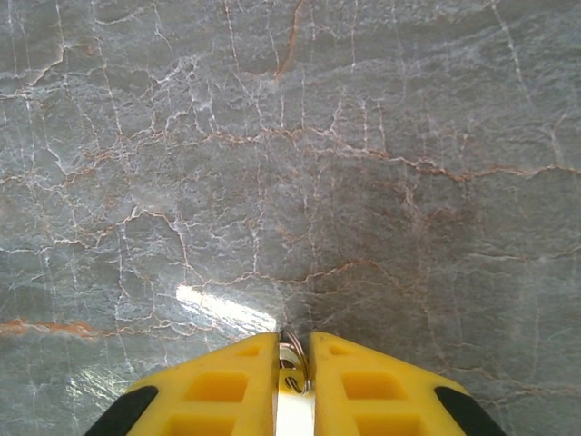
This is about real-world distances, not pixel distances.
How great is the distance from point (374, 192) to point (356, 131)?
0.053ft

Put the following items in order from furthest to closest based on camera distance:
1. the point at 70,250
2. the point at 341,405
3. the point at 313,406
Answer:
the point at 70,250
the point at 313,406
the point at 341,405

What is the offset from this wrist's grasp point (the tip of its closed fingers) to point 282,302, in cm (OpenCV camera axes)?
(-0.4, -1.0, 0.8)

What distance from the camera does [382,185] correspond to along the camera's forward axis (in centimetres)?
9.0

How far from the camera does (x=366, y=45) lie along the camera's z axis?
88mm

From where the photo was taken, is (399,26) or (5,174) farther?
(5,174)

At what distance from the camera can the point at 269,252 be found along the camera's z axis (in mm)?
101

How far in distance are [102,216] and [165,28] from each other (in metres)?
0.06

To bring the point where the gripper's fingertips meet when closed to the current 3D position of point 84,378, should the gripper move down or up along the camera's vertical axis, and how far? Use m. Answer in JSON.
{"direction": "down", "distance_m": 0.024}

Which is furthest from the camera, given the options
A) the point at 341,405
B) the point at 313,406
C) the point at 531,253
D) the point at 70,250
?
the point at 70,250

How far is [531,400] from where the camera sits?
8.5cm

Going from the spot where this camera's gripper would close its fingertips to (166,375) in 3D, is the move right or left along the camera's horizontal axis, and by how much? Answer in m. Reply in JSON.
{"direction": "left", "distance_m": 0.025}

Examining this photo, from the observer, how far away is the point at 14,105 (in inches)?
4.92

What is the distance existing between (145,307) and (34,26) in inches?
4.00

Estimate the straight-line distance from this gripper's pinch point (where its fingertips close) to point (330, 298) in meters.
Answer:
0.02

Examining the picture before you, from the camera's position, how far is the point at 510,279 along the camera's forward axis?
8.4 cm

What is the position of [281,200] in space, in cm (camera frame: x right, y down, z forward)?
(-0.3, -0.4, 9.9)

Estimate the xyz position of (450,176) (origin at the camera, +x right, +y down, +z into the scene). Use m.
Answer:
(0.038, -0.009, 0.085)

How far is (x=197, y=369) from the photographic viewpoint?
71 mm

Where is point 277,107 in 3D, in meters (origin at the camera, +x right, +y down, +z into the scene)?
(-0.005, -0.029, 0.096)

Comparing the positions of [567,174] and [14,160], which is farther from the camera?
[14,160]

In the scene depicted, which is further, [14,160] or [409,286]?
[14,160]

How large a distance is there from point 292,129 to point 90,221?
0.08 metres

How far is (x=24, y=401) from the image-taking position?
0.457ft

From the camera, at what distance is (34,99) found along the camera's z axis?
12.2 centimetres

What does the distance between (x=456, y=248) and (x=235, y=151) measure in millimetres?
64
